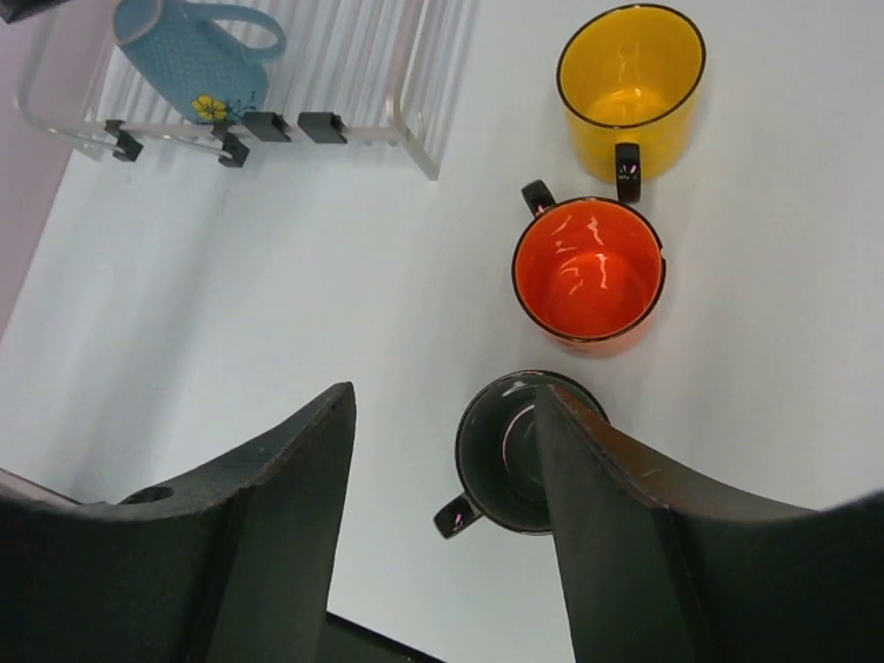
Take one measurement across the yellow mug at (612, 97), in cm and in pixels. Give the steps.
Physical size ≈ 8.5 cm
Endpoints: (558, 86), (694, 114)
Size in pixels = √((694 − 558)² + (114 − 86)²) = 139 px
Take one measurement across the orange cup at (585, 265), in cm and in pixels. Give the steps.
Physical size ≈ 8.9 cm
Endpoints: (565, 344), (603, 197)
Size in pixels = √((603 − 565)² + (344 − 197)²) = 152 px
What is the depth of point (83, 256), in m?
0.575
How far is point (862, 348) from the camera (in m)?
0.326
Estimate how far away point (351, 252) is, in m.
0.466
